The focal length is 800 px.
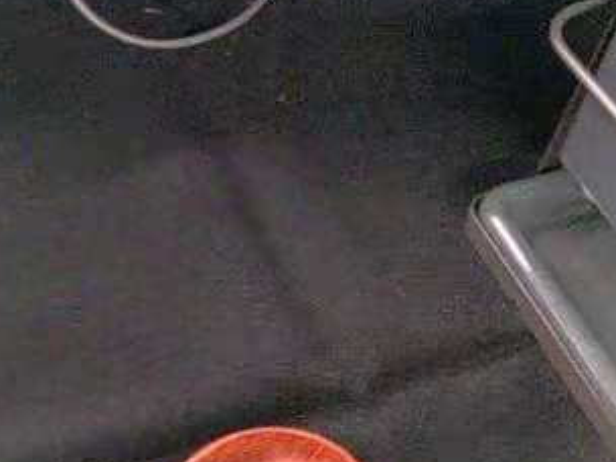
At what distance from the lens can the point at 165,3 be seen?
1.104 ft

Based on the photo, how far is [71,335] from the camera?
9.50 inches

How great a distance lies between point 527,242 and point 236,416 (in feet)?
0.363

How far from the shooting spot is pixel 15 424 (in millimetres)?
222

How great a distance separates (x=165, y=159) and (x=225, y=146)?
0.90 inches

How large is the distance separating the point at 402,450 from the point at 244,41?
17.8 centimetres

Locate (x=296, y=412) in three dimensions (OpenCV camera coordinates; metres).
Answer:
(-0.003, 0.054, 0.235)

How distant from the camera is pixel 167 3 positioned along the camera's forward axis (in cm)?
33.7

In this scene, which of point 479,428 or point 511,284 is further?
point 511,284

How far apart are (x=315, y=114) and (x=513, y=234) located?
8.9cm

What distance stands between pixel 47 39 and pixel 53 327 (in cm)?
13.2

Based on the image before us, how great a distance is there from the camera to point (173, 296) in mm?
254

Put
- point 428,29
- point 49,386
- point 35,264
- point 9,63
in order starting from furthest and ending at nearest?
point 428,29 → point 9,63 → point 35,264 → point 49,386

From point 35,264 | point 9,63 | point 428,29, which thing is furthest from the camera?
point 428,29

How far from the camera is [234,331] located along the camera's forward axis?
249 millimetres

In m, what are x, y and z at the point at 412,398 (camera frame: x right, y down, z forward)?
(0.031, 0.050, 0.242)

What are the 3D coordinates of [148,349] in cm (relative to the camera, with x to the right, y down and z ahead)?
(-4.9, 3.7, 24.2)

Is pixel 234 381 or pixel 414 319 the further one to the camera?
pixel 414 319

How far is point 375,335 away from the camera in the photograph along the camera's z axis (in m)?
0.254

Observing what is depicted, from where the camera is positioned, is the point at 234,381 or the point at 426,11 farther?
the point at 426,11

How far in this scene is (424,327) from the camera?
0.257 meters

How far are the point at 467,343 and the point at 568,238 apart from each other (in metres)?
0.052

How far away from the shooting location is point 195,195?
0.917 feet
